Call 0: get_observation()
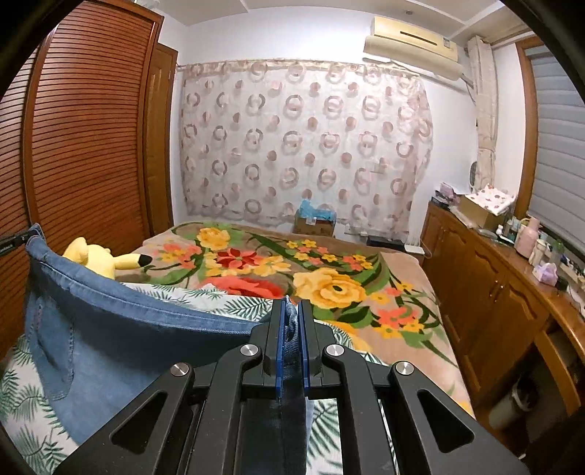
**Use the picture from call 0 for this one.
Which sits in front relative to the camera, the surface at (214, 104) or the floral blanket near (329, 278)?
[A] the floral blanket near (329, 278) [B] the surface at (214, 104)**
A

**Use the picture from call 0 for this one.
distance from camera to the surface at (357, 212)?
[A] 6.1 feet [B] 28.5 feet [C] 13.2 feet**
A

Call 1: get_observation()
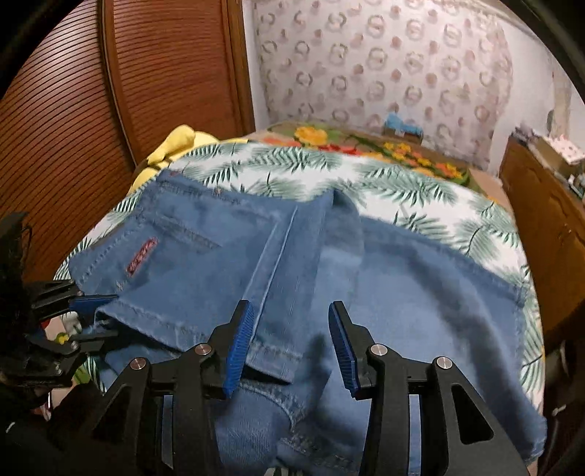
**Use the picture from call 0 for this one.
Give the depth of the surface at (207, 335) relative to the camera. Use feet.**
0.4 feet

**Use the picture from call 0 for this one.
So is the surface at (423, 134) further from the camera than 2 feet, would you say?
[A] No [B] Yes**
B

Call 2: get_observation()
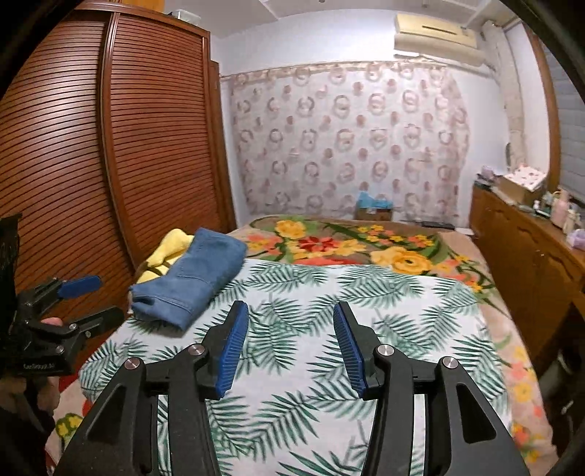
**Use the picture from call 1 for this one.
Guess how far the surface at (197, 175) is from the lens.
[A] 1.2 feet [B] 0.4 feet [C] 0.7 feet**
A

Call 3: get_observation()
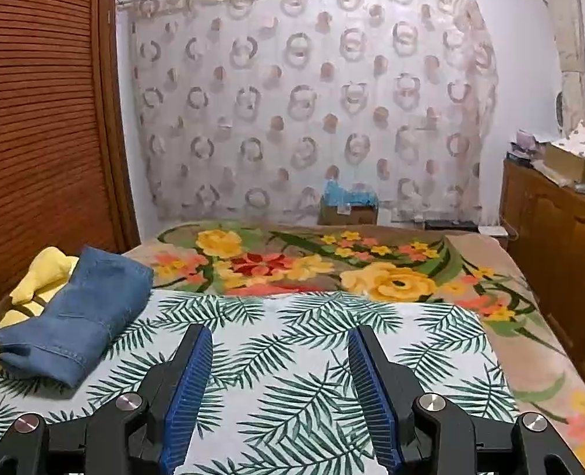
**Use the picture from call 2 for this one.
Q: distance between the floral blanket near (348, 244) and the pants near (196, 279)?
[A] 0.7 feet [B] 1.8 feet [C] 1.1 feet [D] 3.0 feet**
D

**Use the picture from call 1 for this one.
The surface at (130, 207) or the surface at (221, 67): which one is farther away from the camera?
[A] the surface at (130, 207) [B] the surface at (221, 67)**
B

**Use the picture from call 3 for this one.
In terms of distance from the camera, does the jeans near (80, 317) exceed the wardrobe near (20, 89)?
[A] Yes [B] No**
B

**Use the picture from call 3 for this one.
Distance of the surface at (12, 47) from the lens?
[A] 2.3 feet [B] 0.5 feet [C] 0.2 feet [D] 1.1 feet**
A

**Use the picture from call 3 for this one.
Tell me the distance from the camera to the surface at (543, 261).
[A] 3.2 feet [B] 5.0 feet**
B

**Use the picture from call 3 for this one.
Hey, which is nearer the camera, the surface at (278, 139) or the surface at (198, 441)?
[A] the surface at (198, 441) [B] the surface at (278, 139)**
A

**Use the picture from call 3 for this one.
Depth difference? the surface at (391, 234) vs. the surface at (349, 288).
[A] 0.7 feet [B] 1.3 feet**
B

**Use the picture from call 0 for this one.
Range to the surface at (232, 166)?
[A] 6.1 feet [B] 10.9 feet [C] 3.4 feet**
A

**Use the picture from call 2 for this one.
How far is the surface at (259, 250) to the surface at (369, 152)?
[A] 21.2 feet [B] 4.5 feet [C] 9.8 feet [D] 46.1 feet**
B

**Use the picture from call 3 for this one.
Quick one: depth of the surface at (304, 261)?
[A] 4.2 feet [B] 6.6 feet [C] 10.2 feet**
A

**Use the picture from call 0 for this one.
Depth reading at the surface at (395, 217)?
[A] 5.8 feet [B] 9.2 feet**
A

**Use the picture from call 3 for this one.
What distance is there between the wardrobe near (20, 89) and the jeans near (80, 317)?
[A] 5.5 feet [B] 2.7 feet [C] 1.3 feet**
B

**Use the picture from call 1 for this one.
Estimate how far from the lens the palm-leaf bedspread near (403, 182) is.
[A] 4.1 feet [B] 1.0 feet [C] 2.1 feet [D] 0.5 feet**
B

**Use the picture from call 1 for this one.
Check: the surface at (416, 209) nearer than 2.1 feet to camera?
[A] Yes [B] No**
A

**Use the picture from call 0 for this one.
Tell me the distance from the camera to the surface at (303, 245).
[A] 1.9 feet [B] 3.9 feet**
B

